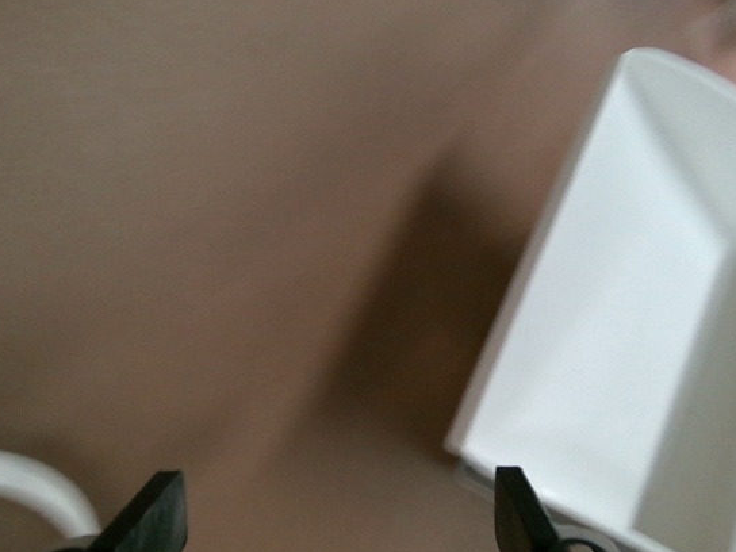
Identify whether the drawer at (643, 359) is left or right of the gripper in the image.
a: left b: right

b

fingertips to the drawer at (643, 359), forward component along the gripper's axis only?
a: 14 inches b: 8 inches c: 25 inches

b

